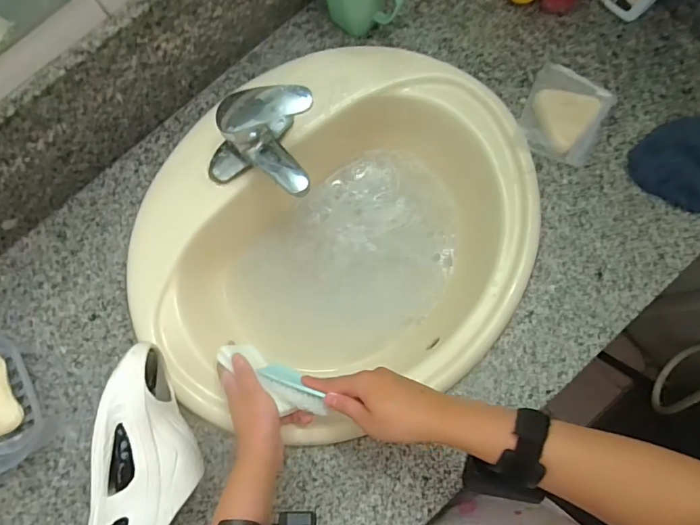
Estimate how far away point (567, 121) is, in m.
0.559
